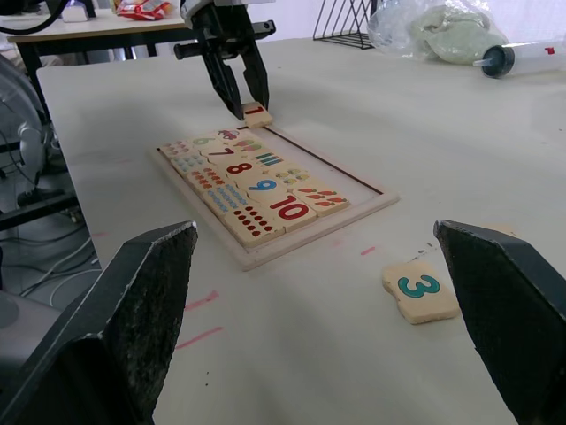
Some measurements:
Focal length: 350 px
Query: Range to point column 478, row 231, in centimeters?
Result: approximately 8.4 centimeters
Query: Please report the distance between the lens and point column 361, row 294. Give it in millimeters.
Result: approximately 179 millimeters
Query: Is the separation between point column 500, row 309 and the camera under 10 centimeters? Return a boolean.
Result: true
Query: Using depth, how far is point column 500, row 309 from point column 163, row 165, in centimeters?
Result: approximately 28.3 centimeters
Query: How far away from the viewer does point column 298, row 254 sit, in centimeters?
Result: approximately 20.5 centimeters
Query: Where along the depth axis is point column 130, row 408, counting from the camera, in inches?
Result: approximately 2.4 inches
